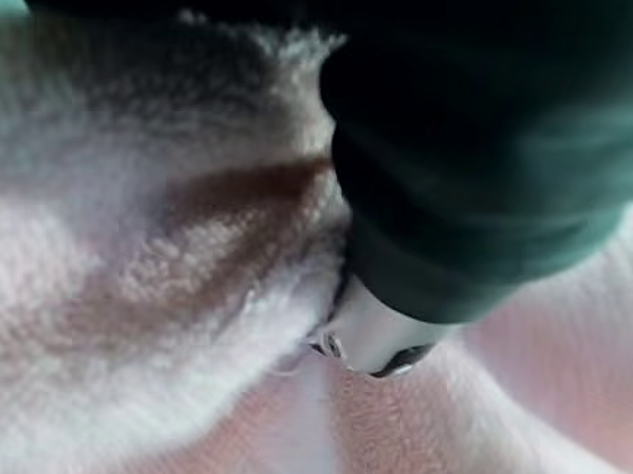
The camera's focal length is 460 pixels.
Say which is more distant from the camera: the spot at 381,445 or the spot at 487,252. the spot at 381,445
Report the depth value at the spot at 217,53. 0.096 metres
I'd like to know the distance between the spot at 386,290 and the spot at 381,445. 0.042 metres
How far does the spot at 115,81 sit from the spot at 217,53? 0.021 metres
